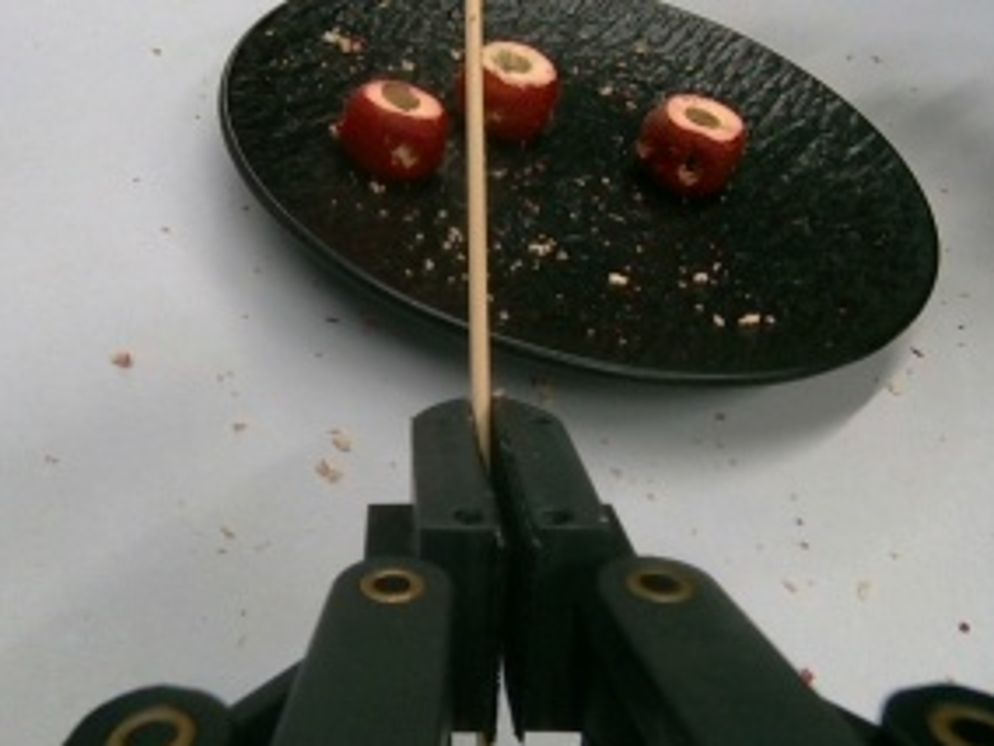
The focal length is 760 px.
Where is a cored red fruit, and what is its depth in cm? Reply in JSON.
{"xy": [519, 71], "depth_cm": 23.4}
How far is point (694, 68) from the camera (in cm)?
27.3
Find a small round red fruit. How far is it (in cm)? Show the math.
Pixel: (390, 131)
Endpoints: (345, 106), (442, 154)
Size in the image = sqrt((442 - 345)^2 + (154 - 106)^2) = 108 px
Real size: about 2.9 cm
Distance from the camera = focal length * real size / size in the image = 760 * 2.9 / 108 = 20.4 cm
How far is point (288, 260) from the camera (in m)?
0.201
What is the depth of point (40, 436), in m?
0.157
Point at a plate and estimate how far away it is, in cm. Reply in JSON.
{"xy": [740, 288], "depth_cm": 20.0}
